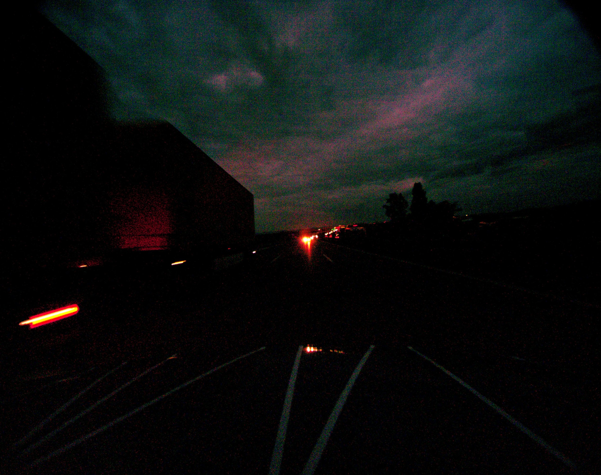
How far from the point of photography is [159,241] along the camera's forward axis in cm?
448

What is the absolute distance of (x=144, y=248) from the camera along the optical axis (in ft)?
14.6

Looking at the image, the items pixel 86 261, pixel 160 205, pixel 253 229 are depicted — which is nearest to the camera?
pixel 86 261

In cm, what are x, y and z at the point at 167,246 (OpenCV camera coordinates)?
(-281, 14, 443)

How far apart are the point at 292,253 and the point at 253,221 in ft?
33.7

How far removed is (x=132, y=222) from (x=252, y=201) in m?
7.32

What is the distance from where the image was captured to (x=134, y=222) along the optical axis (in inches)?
178

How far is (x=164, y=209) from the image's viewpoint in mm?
4424

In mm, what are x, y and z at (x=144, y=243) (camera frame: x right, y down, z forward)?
(-3312, 84, 4443)

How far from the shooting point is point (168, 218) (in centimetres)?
442

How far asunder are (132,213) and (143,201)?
1.15 ft

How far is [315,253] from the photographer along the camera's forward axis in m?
20.9

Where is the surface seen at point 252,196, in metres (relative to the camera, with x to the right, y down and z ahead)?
(-2.67, -2.34, 11.52)

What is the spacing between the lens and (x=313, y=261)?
1412 centimetres

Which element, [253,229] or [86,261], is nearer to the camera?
[86,261]

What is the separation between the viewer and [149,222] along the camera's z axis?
4.50 meters

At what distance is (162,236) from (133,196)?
1071 millimetres

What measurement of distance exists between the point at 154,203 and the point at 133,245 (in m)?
1.00

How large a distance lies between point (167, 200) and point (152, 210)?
0.41 metres

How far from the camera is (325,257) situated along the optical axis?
16609mm

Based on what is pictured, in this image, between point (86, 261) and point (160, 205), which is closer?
point (86, 261)

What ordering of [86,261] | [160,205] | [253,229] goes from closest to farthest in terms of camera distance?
[86,261] → [160,205] → [253,229]
